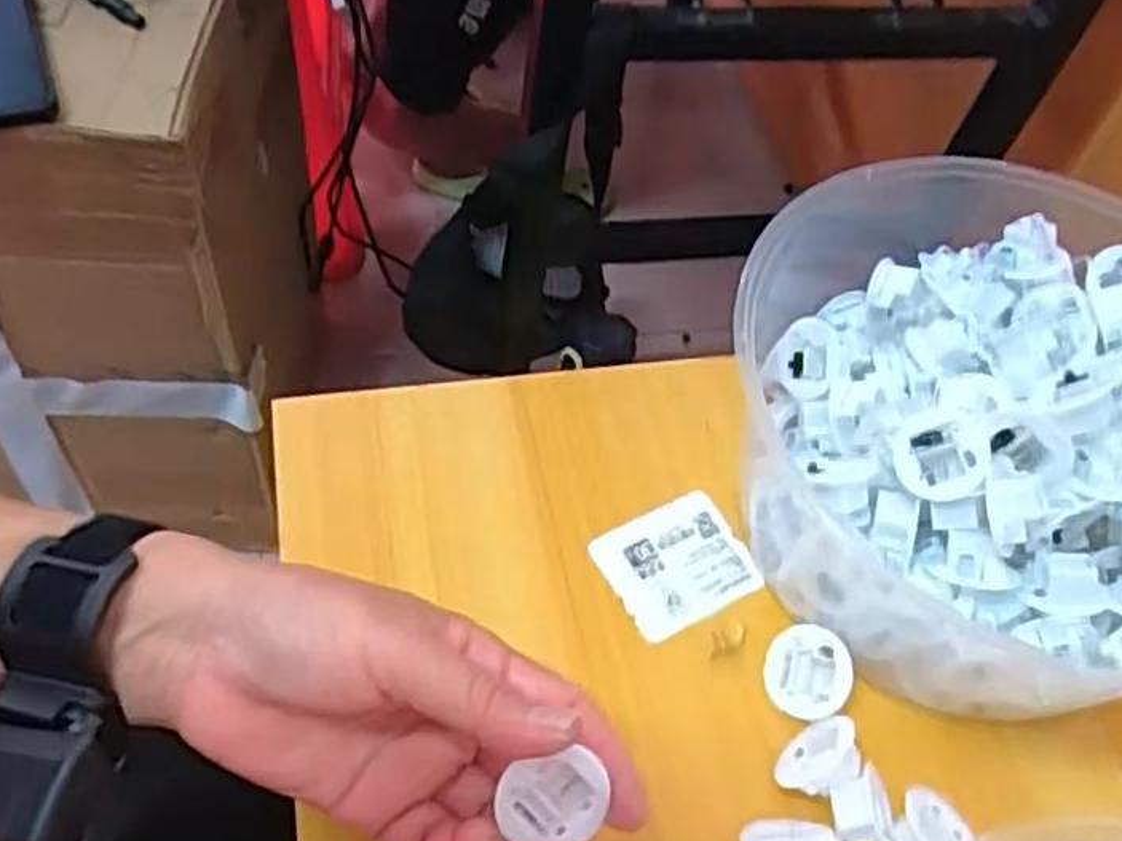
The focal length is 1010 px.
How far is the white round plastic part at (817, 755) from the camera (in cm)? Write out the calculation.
Edge pixels: (775, 762), (862, 762)
Actual size ~ 3.0 cm
Size in the image = 862 - 775 = 87 px
Distance = focal length * actual size / size in the image = 1010 * 3.0 / 87 = 34.8 cm
